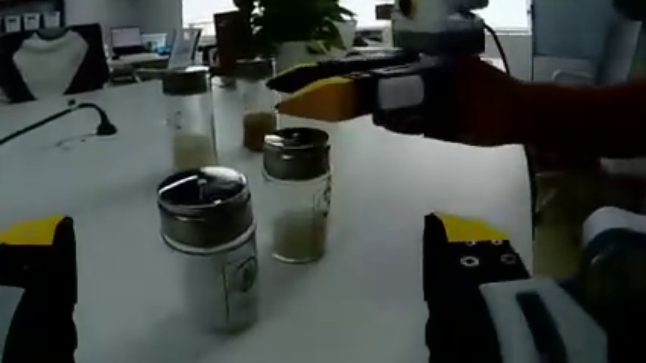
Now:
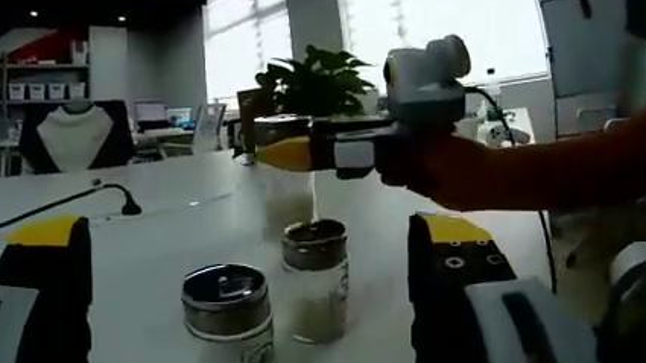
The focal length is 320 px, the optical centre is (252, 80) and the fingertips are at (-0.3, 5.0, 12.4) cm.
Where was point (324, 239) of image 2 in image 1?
[307, 145]
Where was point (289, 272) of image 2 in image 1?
[270, 183]
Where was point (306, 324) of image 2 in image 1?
[288, 242]
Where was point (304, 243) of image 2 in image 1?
[287, 148]
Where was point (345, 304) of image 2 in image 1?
[327, 221]
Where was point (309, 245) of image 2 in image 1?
[291, 150]
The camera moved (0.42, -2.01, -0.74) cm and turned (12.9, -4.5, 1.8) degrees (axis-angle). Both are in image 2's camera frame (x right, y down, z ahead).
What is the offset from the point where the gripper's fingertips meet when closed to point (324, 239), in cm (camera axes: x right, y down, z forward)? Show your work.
Match in image 1: (307, 145)
Lens distortion: too large to triangulate
Depth ≈ 17.9 cm
Right of the camera ≈ 4.5 cm
Down from the camera ≈ 9.9 cm
From the fingertips = (right, down, depth) − fingertips = (4.5, 9.9, 17.9) − (-0.3, 5.0, 12.4) = (4.8, 4.9, 5.5) cm
Between the fingers? no
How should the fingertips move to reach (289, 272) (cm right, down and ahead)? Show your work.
Match in image 1: (270, 183)
Lens distortion: too large to triangulate
Depth ≈ 18.2 cm
Right of the camera ≈ 2.4 cm
Down from the camera ≈ 12.6 cm
From the fingertips = (right, down, depth) − fingertips = (2.4, 12.6, 18.2) − (-0.3, 5.0, 12.4) = (2.7, 7.6, 5.8) cm
Between the fingers? no
